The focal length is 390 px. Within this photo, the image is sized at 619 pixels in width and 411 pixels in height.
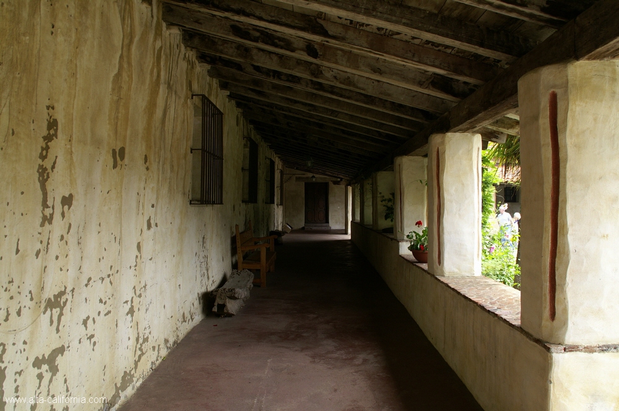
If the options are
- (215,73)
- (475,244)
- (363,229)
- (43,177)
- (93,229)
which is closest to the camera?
(43,177)

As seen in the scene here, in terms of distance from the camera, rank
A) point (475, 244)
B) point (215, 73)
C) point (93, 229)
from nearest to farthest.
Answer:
1. point (93, 229)
2. point (475, 244)
3. point (215, 73)

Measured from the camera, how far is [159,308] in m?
3.29

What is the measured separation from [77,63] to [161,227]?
1.53 m

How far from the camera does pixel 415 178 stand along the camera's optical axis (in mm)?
5754

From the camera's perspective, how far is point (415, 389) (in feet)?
9.27

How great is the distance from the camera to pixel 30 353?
5.85ft

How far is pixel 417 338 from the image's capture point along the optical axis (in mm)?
3871

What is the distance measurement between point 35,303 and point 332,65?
275 centimetres

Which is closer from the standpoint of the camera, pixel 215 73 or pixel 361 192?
pixel 215 73

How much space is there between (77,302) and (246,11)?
2.29 metres

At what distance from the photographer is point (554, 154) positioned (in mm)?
1930

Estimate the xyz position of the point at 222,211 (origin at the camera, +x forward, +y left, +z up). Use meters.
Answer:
(5.45, 1.20, -0.08)

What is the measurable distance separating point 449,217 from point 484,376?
5.14ft

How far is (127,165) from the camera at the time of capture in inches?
106

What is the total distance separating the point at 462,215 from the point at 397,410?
1917 millimetres

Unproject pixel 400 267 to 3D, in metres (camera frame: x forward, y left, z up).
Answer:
(5.31, -1.23, -0.84)

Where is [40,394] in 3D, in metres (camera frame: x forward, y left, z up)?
(1.84, 1.26, -0.88)

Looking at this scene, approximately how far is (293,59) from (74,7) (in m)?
2.14

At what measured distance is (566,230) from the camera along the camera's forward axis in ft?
6.15

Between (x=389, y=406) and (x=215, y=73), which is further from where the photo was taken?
(x=215, y=73)

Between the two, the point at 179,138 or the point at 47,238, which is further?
the point at 179,138

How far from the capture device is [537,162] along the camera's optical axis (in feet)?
6.57
